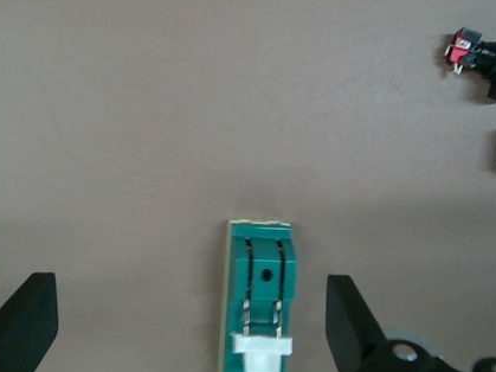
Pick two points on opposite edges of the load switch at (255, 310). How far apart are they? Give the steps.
Actual size ≈ 4.6 cm
Opposite edges: (222, 308), (290, 313)
Size in pixels = √((290 - 222)² + (313 - 308)²) = 68 px
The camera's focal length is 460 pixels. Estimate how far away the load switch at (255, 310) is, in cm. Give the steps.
Distance = focal length · actual size / size in pixels = 460 · 4.6 / 68 = 31.1 cm
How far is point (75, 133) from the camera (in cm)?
34.2
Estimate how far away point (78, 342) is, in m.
0.335
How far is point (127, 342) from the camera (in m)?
0.338
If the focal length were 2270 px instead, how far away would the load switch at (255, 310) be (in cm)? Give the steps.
Distance = focal length · actual size / size in pixels = 2270 · 4.6 / 68 = 153.6 cm
